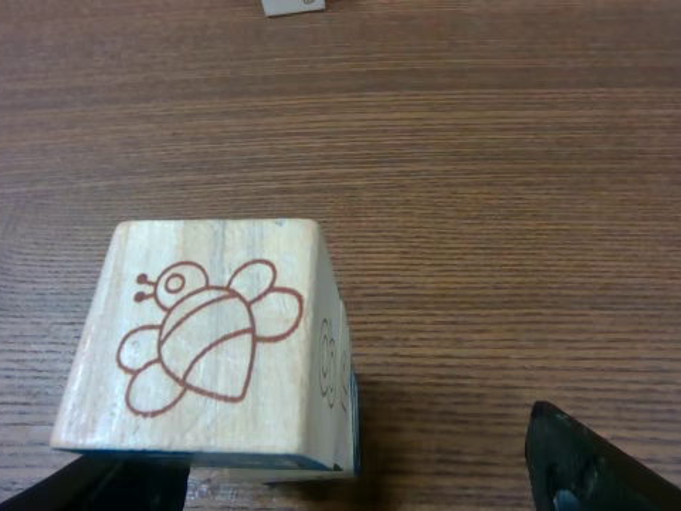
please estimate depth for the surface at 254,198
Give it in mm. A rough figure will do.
About 180 millimeters
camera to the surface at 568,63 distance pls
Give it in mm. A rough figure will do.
About 199 millimeters
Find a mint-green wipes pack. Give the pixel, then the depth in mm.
Can't see any mint-green wipes pack
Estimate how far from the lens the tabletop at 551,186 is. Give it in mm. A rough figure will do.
About 169 millimeters
